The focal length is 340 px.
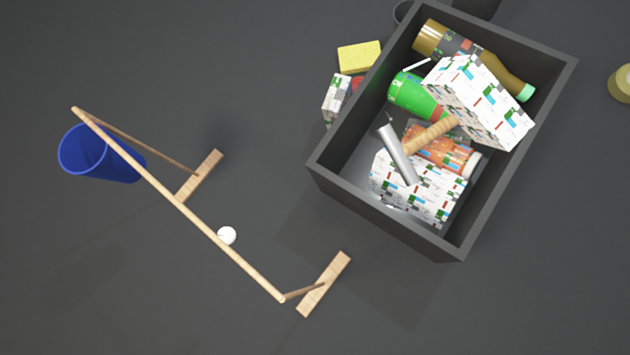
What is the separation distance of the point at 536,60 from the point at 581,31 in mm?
347

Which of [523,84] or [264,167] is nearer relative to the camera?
[523,84]

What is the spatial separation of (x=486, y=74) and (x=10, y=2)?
4.873 ft

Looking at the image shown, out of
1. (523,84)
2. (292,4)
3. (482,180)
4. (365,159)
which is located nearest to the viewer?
(523,84)

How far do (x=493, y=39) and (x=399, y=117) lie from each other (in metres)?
0.260

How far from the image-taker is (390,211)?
1.831 feet

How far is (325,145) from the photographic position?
60.4cm

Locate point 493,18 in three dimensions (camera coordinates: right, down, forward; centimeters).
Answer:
(45.2, -40.1, 85.8)

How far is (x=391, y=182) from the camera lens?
666mm

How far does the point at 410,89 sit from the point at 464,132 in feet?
0.475

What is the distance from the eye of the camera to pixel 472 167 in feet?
2.058

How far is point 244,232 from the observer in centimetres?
81.4

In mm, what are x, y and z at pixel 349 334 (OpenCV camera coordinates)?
(74, 335, 723)

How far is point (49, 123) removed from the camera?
0.983 metres

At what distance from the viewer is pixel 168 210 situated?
858 millimetres

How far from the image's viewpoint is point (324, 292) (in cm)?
74.1

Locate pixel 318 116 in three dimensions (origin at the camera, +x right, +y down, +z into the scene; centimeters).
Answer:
(1.0, -15.4, 86.2)

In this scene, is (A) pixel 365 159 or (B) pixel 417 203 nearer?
(B) pixel 417 203

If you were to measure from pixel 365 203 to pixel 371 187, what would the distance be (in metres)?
0.127

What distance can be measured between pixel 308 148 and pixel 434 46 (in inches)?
14.30

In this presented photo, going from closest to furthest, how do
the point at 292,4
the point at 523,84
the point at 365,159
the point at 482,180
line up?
the point at 523,84
the point at 482,180
the point at 365,159
the point at 292,4

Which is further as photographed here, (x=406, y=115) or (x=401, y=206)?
(x=406, y=115)

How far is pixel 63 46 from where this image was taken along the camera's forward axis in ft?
3.447
